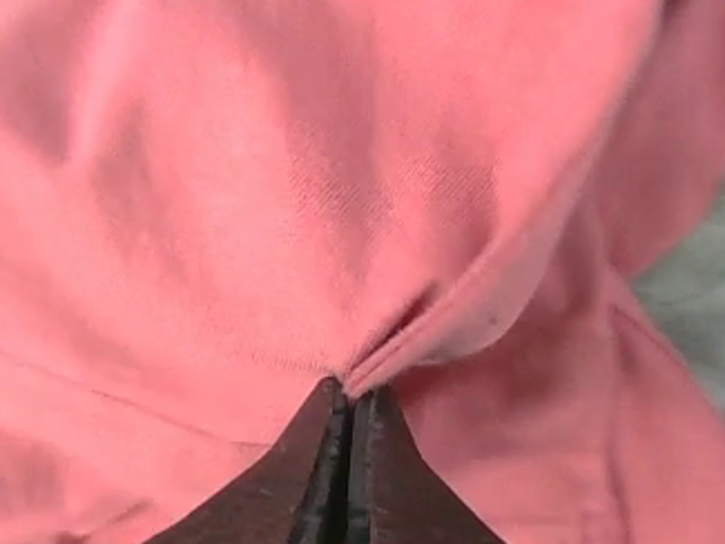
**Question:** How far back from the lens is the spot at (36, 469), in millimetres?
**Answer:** about 209 mm

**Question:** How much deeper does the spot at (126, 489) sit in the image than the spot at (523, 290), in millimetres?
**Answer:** about 42 mm

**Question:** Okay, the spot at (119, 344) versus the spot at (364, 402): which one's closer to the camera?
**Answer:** the spot at (364, 402)

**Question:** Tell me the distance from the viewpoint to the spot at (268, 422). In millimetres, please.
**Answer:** about 171 mm

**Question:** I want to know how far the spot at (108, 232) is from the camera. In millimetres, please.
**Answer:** about 166 mm

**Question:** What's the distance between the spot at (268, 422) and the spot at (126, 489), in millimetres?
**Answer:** about 48 mm

